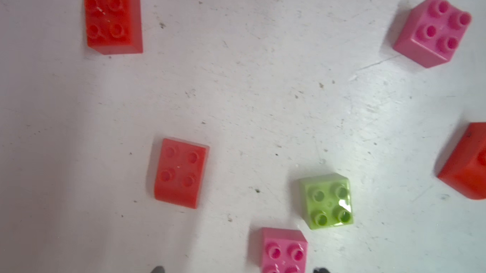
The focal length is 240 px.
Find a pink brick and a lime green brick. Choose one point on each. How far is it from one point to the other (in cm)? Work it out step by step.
Pink brick: at (436, 26), depth ≈ 15.6 cm
Lime green brick: at (325, 190), depth ≈ 16.9 cm
Gap in the image plane ≈ 12.4 cm
Depth gap = 16.9 - 15.6 = 1.3 cm
Distance = sqrt(gap in the image plane^2 + depth gap^2) = sqrt(12.4^2 + 1.3^2) = 12.5 cm
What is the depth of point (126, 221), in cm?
19.0
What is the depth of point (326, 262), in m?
0.192
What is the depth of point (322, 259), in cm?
19.2
